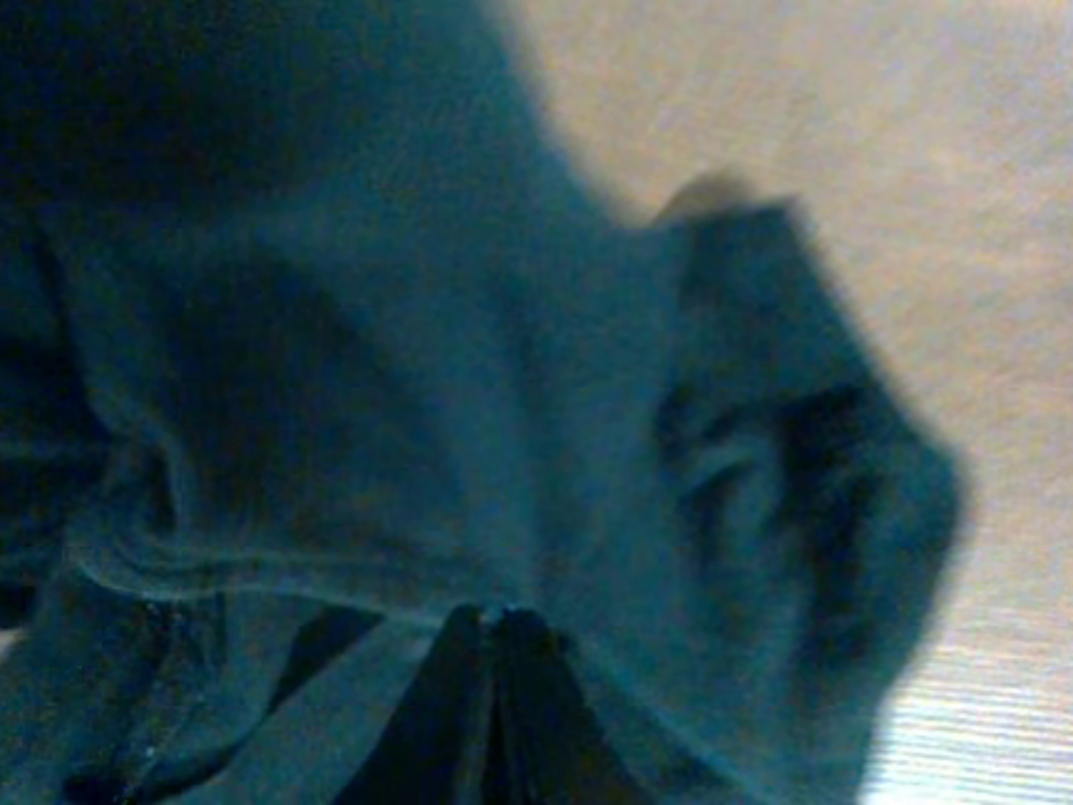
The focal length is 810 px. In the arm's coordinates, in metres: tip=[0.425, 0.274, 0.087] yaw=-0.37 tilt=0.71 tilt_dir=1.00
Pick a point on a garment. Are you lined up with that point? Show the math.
Garment: pixel (413, 465)
Spot straight below the gripper: (424, 611)
Offset right in the image: about -0.004 m
Offset up in the image: about 0.034 m
Image right, in the arm's axes = (cos(yaw), sin(yaw)) = (cos(-0.37), sin(-0.37)) = (0.932, -0.362)
Image up, in the arm's axes = (-sin(yaw), cos(yaw)) = (0.362, 0.932)
Move = offset right * image right + offset up * image up = -0.004 * (0.932, -0.362) + 0.034 * (0.362, 0.932) = (0.009, 0.033) m
New position = tip + move = (0.425, 0.274) + (0.009, 0.033) = (0.434, 0.307) m
Distance to move = sqrt(0.009^2 + 0.033^2) = 0.034 m
Lined up (within 0.02 m)? 0.034 >= 0.02, so no
